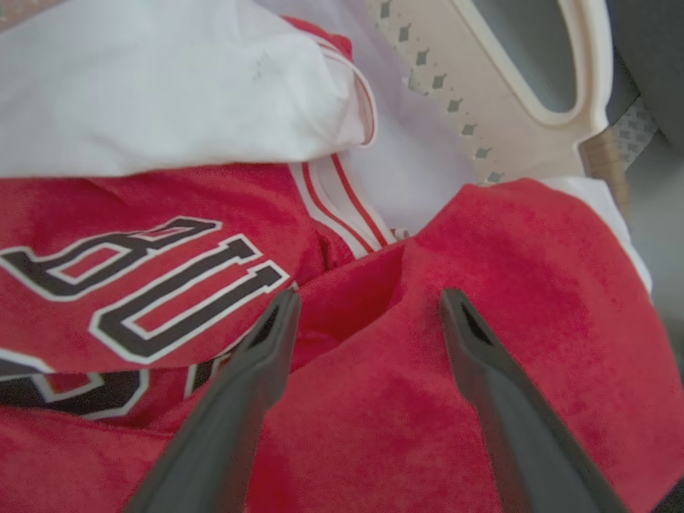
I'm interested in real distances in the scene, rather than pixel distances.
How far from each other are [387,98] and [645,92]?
0.244 m

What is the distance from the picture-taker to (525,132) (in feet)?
0.433

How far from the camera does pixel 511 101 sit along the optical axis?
129 mm

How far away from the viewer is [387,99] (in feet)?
0.558

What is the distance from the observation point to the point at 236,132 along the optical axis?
0.424 feet

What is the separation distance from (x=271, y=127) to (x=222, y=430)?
0.345ft

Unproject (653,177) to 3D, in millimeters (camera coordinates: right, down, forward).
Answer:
(325, -83, 336)

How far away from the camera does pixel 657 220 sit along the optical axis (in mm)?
347

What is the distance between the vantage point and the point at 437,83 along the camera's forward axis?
0.146 meters

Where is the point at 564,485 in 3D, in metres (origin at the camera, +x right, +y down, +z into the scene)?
(0.036, 0.037, 0.051)

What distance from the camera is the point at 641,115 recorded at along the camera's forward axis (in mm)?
294

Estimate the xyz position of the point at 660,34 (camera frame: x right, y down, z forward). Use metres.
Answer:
(0.217, -0.152, 0.218)

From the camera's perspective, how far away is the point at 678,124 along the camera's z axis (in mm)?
254

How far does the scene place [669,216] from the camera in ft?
1.145
